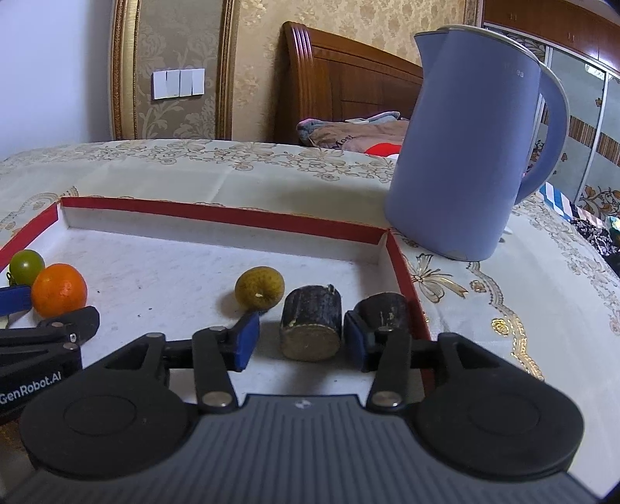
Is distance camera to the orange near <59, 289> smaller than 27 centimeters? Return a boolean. True
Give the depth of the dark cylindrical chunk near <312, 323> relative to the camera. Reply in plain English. 13.9 centimeters, roughly.
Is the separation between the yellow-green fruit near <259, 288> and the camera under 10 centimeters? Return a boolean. False
